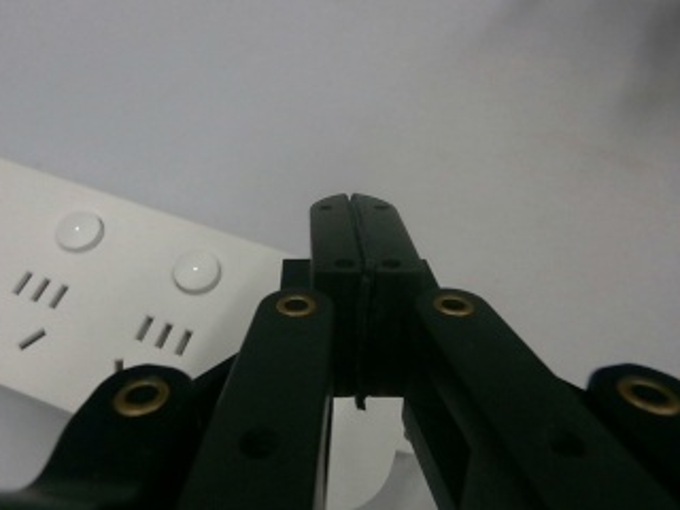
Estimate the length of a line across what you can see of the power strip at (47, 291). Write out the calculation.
Real span ≈ 6.9 cm
Endpoints: (15, 390), (82, 188)
Span in the image = √((82 - 15)² + (390 - 188)²) = 213 px
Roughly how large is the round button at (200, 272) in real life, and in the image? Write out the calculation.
Real span ≈ 1.5 cm
Endpoints: (173, 272), (219, 272)
Span in the image = 219 - 173 = 46 px
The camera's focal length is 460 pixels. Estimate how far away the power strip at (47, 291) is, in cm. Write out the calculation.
Distance from the camera = focal length · real span / span in the image = 460 · 6.9 / 213 = 14.9 cm
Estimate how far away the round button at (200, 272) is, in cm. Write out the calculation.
Distance from the camera = focal length · real span / span in the image = 460 · 1.5 / 46 = 15.0 cm
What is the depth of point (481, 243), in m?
0.194
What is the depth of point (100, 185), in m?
0.198
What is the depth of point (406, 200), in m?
0.202
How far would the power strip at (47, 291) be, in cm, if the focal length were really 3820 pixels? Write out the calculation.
Distance from the camera = focal length · real span / span in the image = 3820 · 6.9 / 213 = 123.7 cm
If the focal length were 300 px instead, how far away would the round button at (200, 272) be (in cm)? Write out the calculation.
Distance from the camera = focal length · real span / span in the image = 300 · 1.5 / 46 = 9.8 cm
